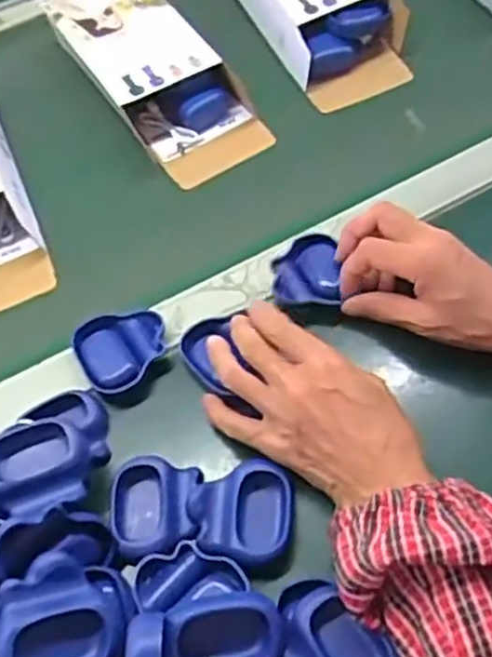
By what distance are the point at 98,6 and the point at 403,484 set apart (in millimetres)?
513

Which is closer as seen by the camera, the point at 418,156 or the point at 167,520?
the point at 167,520

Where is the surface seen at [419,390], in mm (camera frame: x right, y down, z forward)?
(116, 41, 484)

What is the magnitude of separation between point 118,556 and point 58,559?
50 millimetres

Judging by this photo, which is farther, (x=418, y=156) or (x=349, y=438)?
(x=418, y=156)

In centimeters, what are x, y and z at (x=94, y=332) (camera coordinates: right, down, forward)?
(-10.5, 0.2, 52.2)

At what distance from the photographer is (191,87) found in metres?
0.611

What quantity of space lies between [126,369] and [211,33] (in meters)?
0.476

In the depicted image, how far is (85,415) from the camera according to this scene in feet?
1.617

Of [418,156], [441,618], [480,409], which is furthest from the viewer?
[418,156]

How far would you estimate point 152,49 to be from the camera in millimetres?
622

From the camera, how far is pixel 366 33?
63.3cm

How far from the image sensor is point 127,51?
62.7 cm

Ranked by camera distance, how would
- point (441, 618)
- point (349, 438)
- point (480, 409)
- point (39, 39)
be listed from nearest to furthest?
1. point (441, 618)
2. point (349, 438)
3. point (480, 409)
4. point (39, 39)

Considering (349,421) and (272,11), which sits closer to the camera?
(349,421)

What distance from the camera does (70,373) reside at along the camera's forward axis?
51.3 centimetres

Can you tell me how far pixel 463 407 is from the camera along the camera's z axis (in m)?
0.473

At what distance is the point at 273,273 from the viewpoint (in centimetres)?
52.6

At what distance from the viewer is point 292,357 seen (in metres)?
0.447

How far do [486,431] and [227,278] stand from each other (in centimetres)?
21.0

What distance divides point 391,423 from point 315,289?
0.454ft

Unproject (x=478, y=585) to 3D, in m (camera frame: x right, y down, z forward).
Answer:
(0.114, 0.126, 0.362)

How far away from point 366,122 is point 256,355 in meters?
0.287
